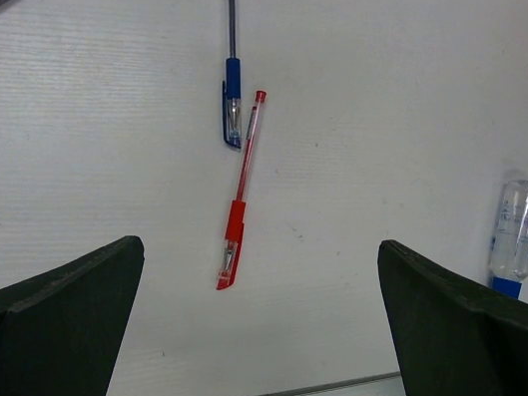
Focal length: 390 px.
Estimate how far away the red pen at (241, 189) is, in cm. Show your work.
Physical size ≈ 14.7 cm
Endpoints: (225, 288), (259, 91)
Size in pixels = √((259 - 225)² + (288 - 91)²) = 200 px
Distance = focal length · physical size / size in pixels = 390 · 14.7 / 200 = 28.7 cm
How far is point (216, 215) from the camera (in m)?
0.28
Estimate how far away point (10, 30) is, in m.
0.24
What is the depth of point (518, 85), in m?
0.37
